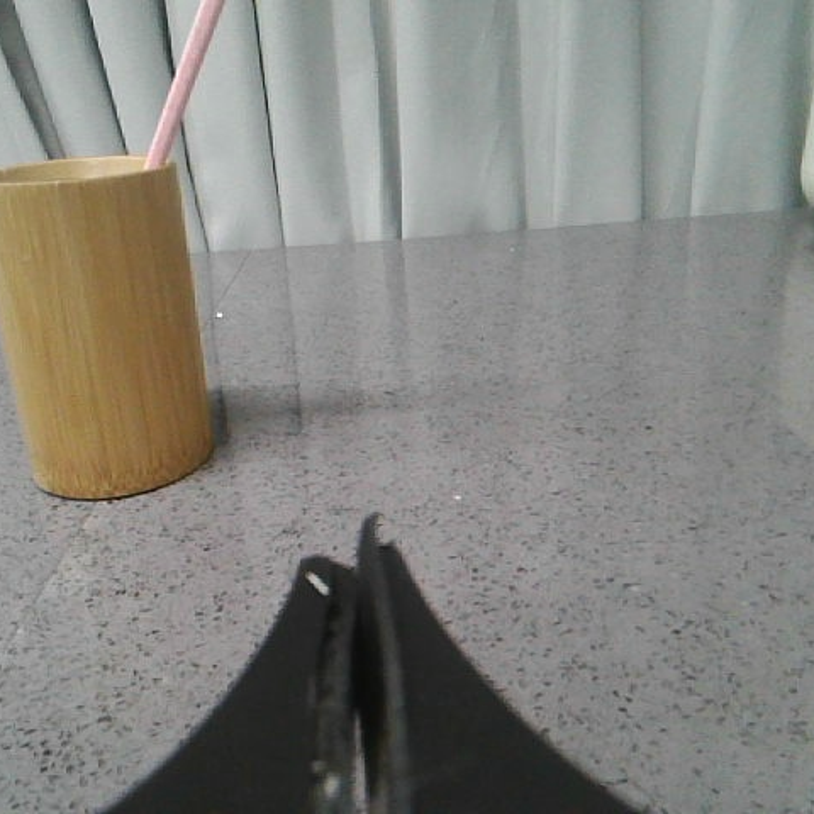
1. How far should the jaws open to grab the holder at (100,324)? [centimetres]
7.7 centimetres
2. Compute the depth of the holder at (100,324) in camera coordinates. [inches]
12.7 inches
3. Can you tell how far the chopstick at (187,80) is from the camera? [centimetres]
32.2 centimetres
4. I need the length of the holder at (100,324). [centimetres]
15.0 centimetres
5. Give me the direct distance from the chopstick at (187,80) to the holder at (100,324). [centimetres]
9.9 centimetres
